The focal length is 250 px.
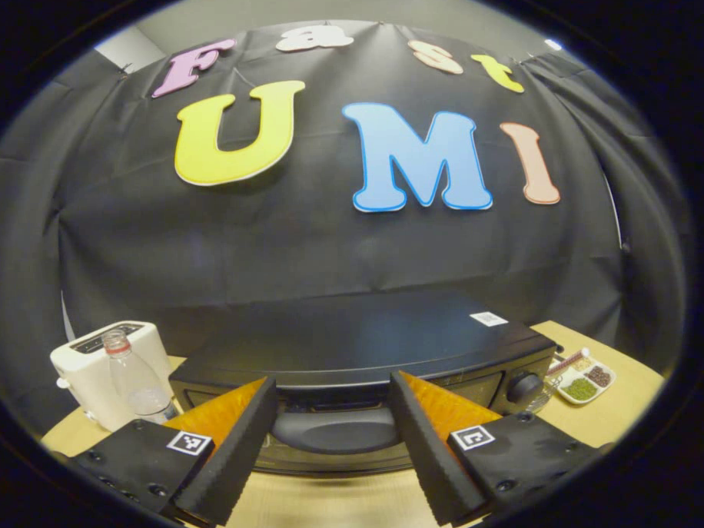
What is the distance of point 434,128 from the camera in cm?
53.1

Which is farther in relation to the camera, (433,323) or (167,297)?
(167,297)

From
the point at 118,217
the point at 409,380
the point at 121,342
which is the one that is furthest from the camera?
the point at 118,217

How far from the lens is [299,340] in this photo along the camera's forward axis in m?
0.234

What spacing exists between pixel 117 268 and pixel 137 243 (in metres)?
0.114

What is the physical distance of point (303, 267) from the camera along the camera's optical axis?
0.500 m

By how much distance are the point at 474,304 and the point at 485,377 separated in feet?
0.513

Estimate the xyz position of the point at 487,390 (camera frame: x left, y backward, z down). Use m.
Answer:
(-0.129, -0.172, 0.129)

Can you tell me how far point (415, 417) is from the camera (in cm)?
8.7

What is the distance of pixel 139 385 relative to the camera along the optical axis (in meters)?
0.154

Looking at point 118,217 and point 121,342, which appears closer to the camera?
point 121,342

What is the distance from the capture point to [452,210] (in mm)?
533

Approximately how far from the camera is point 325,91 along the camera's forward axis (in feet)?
1.623

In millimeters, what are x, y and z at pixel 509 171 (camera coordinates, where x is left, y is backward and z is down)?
(-467, -558, -302)

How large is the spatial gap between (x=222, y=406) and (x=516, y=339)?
0.806 feet

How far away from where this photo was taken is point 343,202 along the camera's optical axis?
504mm

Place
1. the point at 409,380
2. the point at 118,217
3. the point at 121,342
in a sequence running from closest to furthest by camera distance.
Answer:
the point at 409,380
the point at 121,342
the point at 118,217

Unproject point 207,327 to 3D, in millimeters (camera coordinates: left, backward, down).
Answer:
(332, -480, 166)

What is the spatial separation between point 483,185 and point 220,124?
0.688 m

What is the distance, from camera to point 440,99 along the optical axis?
54.0cm

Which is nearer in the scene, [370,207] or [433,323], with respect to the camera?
[433,323]

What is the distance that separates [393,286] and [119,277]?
27.81 inches

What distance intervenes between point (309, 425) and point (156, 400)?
0.206 meters
